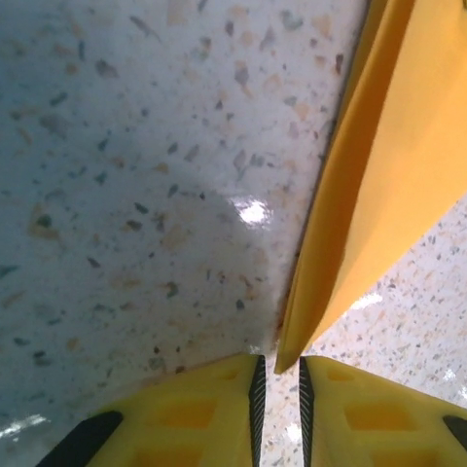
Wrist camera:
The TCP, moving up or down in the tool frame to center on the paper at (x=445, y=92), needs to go 0.062 m up.
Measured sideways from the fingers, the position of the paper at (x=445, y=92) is 0.038 m to the right.
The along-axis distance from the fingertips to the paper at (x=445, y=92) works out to 0.027 m.
